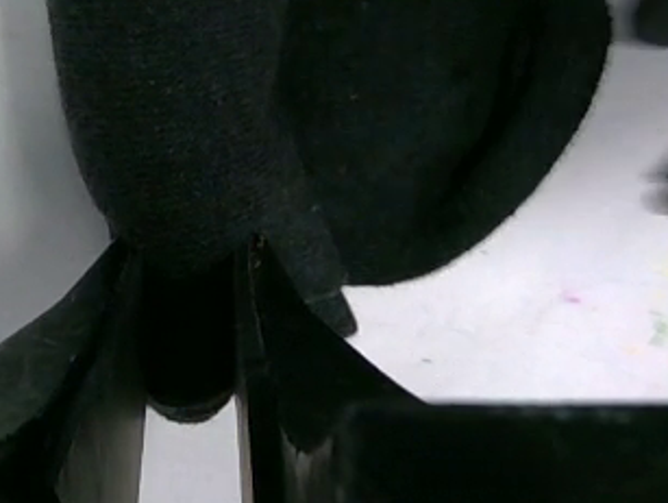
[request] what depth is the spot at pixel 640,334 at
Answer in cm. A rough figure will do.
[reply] 23
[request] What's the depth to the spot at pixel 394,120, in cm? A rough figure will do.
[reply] 17
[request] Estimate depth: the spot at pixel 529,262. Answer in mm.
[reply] 204
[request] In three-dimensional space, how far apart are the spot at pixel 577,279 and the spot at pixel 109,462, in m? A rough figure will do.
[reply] 0.14
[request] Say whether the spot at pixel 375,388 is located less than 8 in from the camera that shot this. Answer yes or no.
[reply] yes
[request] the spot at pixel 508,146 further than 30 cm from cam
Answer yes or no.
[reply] no
